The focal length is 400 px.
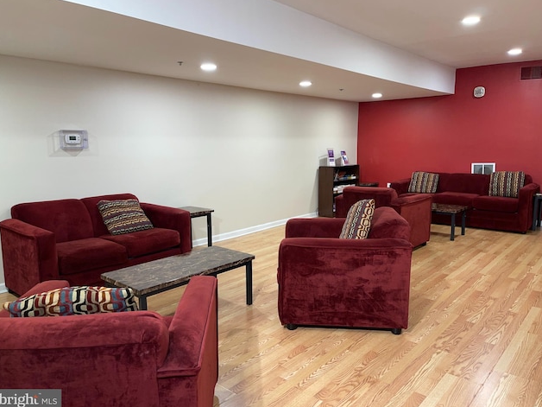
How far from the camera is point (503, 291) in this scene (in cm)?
357

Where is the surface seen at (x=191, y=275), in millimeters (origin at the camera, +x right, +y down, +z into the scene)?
(-538, 483, 2707)

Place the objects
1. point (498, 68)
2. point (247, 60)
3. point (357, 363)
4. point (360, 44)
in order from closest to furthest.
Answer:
point (357, 363) < point (247, 60) < point (360, 44) < point (498, 68)

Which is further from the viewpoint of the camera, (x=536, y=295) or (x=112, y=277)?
(x=536, y=295)

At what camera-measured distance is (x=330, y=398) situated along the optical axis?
2107 mm

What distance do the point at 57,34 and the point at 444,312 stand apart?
140 inches

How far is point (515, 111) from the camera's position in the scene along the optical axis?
20.2ft

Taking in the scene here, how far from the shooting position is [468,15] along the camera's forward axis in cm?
377

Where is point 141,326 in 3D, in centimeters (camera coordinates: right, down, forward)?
(-41, 39, 128)

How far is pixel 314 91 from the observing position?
6093mm

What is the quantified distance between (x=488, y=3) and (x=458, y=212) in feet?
8.41

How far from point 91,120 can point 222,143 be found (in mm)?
1772

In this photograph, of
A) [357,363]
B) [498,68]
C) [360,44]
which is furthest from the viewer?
[498,68]

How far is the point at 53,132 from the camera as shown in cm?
391

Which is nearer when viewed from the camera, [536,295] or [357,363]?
[357,363]

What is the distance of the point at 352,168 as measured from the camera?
7707 millimetres

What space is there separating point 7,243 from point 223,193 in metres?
2.68

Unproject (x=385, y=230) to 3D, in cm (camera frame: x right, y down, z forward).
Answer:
(79, 19, 278)

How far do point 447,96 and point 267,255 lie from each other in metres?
4.37

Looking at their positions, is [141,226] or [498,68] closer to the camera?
[141,226]

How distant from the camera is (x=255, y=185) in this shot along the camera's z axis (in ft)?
19.8

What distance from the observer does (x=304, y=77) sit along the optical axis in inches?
187

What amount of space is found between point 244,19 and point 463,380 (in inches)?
115
